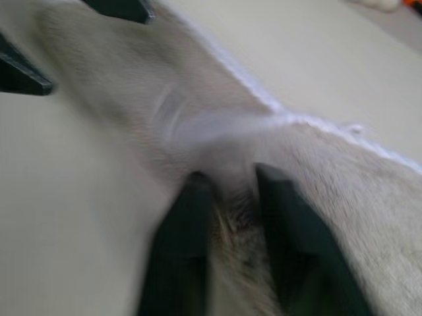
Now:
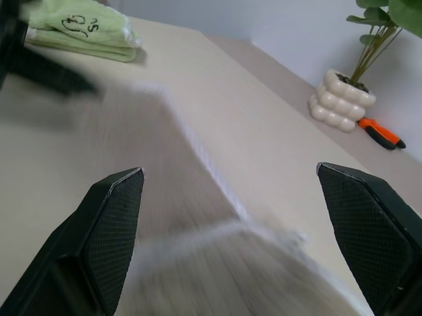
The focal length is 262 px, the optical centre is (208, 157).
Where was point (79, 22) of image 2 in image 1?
out of view
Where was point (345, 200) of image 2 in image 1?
on the gripper
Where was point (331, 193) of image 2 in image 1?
on the gripper
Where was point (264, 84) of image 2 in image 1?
out of view
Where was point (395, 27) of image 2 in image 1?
out of view
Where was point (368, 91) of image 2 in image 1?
out of view
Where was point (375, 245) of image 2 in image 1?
on the gripper
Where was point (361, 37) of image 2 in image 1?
out of view
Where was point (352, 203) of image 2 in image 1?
on the gripper
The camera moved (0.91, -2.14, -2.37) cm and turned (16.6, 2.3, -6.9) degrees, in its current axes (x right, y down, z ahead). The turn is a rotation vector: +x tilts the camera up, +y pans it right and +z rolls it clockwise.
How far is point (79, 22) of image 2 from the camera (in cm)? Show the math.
Same point in image 1: out of view, so can't triangulate
Depth ≈ 35.2 cm
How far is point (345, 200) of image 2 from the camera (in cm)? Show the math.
Same point in image 1: it moves with the camera, so can't triangulate
Depth ≈ 8.3 cm
